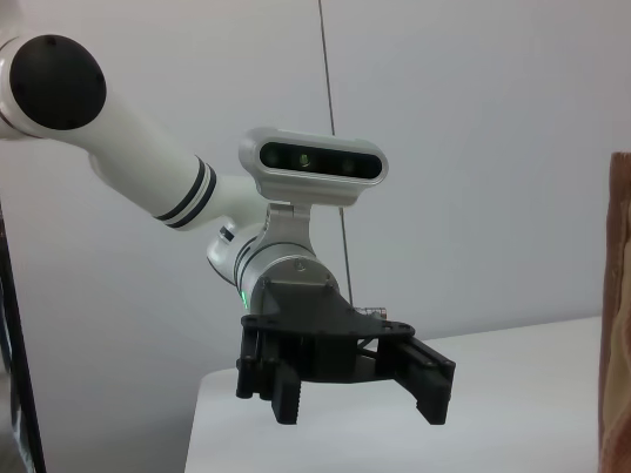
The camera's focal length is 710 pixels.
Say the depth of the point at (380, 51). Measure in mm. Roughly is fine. 852 mm
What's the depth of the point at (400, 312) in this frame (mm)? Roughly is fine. 886 mm
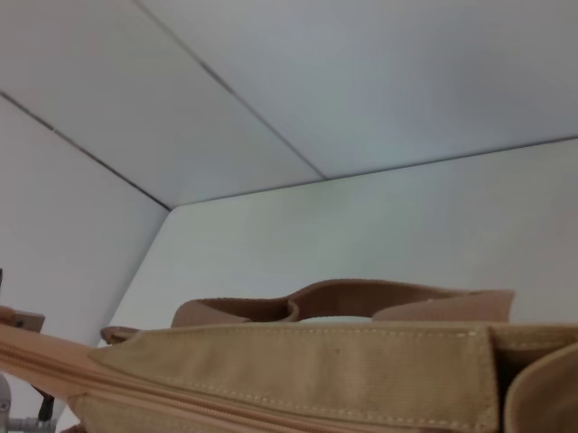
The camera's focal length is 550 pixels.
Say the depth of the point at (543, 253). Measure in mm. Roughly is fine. 426 mm
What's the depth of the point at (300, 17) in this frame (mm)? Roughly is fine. 457 mm
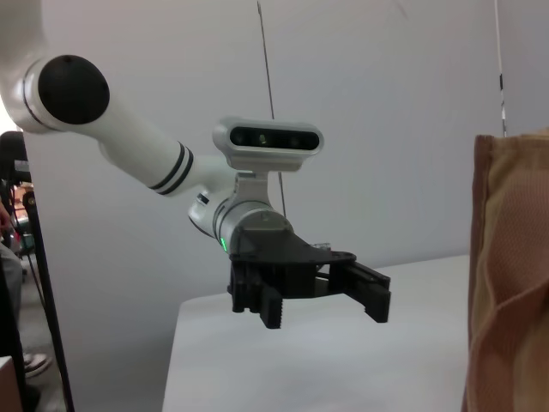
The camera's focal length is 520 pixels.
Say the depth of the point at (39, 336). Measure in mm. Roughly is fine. 2441 mm
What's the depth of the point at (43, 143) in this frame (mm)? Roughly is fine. 812 mm
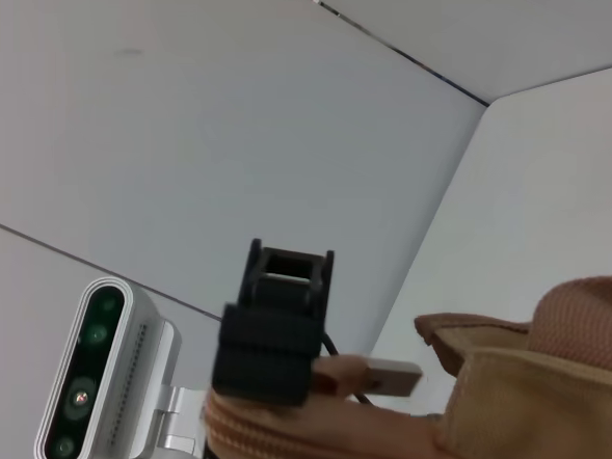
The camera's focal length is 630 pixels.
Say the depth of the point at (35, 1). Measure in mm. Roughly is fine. 705 mm
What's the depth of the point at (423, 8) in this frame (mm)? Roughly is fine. 689 mm
